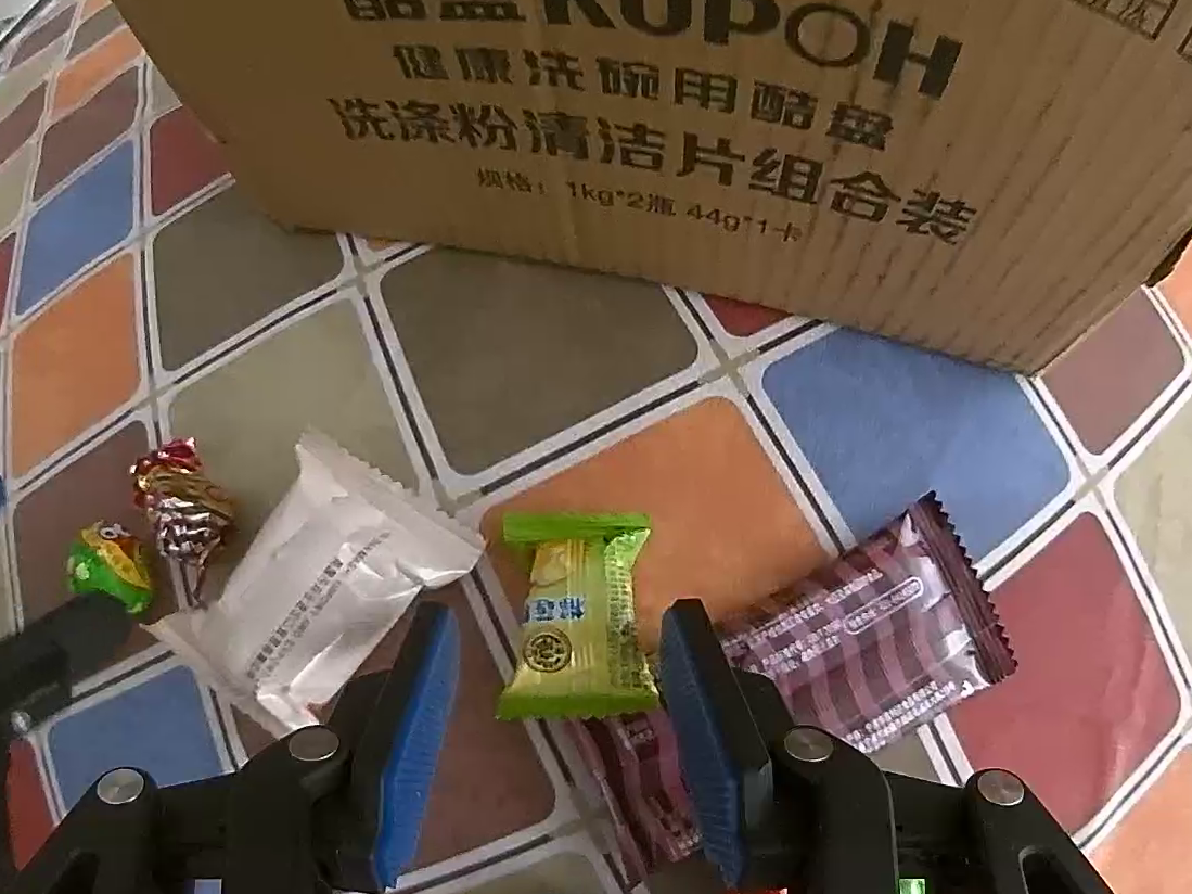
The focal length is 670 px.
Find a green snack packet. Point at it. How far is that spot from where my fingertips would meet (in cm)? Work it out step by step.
Where the fingertips would meet: at (564, 622), depth ≈ 12.9 cm
Green snack packet: at (581, 663), depth ≈ 12.3 cm
Forward = object depth - fingertip depth = 12.3 - 12.9 = -0.6 cm
Right of the fingertips ≈ 0.3 cm
Down from the fingertips ≈ 0.7 cm
Distance = √(forward² + right² + down²) = √((-0.6)² + 0.3² + 0.7²) = 1.0 cm
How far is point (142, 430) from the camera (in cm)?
17.2
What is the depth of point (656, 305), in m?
0.166
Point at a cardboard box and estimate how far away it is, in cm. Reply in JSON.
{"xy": [888, 11], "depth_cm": 7.1}
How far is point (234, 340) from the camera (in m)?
0.179
